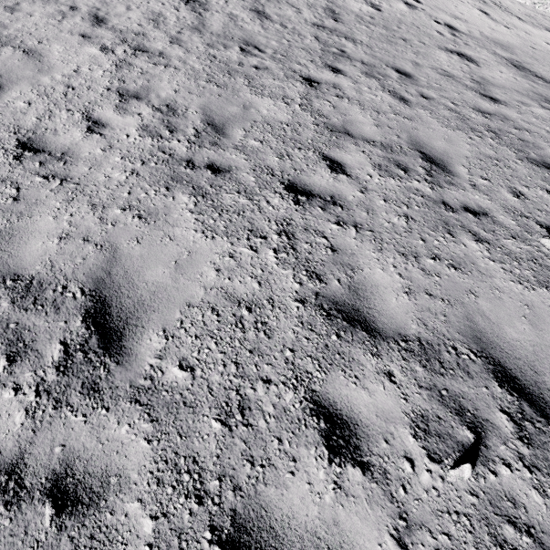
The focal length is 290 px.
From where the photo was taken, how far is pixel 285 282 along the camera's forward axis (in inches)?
133

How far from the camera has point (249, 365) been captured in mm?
2729

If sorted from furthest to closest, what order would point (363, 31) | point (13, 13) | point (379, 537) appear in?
1. point (363, 31)
2. point (13, 13)
3. point (379, 537)

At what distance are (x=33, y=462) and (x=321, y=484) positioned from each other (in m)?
2.12

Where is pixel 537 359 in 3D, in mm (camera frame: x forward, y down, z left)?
(3032, 899, -2775)

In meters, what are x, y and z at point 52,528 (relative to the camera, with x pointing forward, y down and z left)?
(1.91, 1.67, 1.46)

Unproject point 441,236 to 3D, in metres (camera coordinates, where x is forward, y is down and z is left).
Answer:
(4.14, -0.54, -2.38)

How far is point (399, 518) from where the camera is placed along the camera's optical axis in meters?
2.09

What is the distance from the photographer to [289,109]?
19.8 feet

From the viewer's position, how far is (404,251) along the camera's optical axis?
12.7ft

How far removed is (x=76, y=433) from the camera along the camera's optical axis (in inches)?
89.2

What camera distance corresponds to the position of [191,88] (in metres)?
6.11

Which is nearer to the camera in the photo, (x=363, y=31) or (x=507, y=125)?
(x=507, y=125)

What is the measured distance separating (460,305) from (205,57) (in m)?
7.69

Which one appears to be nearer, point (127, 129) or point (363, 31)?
point (127, 129)

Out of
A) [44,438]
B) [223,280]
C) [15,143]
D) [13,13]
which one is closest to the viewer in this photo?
[44,438]

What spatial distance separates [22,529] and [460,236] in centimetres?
535

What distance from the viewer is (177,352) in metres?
2.75

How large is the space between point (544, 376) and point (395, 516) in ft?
7.10

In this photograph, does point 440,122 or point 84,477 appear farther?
point 440,122

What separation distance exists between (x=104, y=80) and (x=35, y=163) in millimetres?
2841

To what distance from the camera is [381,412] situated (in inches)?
101

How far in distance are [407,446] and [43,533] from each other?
2.68 metres
